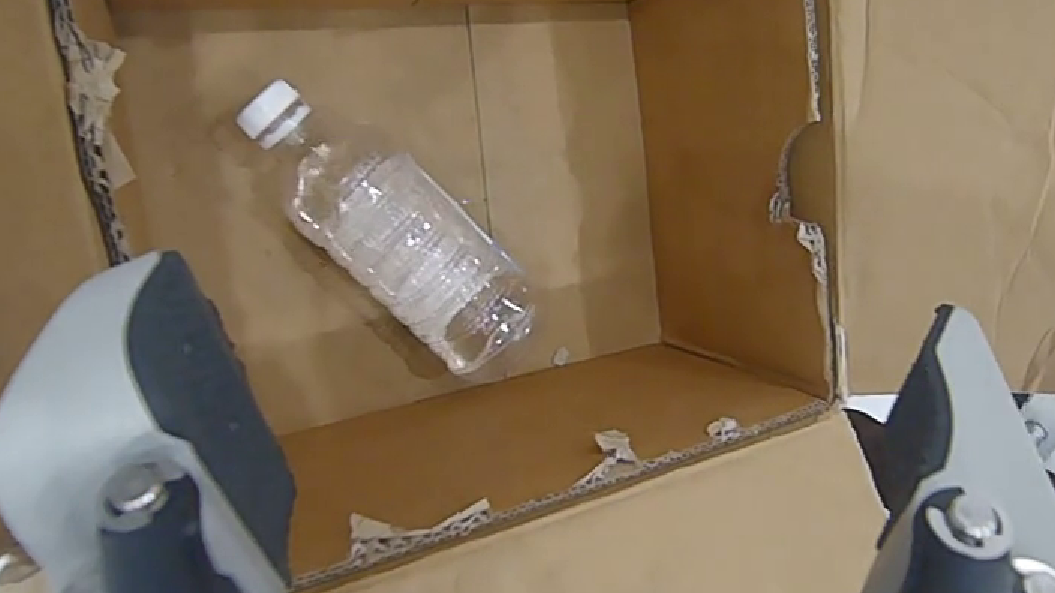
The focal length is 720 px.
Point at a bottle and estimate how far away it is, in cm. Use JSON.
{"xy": [358, 196], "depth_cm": 36.5}
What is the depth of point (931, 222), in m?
0.338
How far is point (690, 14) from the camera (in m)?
0.404
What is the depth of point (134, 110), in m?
0.336
